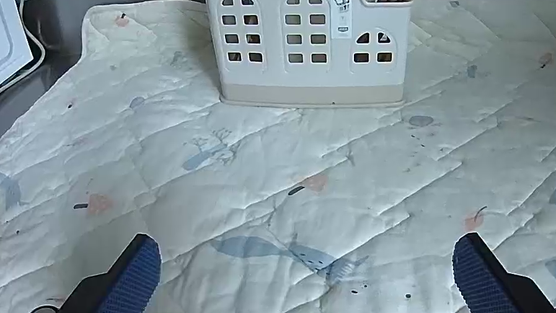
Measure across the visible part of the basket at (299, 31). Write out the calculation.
Actual size ≈ 18.5 cm
Opposite edges: (211, 33), (407, 27)
Apparent size = √((407 - 211)² + (33 - 27)²) = 196 px
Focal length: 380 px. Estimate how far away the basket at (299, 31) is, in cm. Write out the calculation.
Distance = focal length · actual size / apparent size = 380 · 18.5 / 196 = 35.9 cm
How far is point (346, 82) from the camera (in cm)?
36.4
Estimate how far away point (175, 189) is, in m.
0.29
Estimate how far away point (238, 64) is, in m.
0.37
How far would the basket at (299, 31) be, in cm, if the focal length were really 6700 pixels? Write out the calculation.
Distance = focal length · actual size / apparent size = 6700 · 18.5 / 196 = 632.4 cm
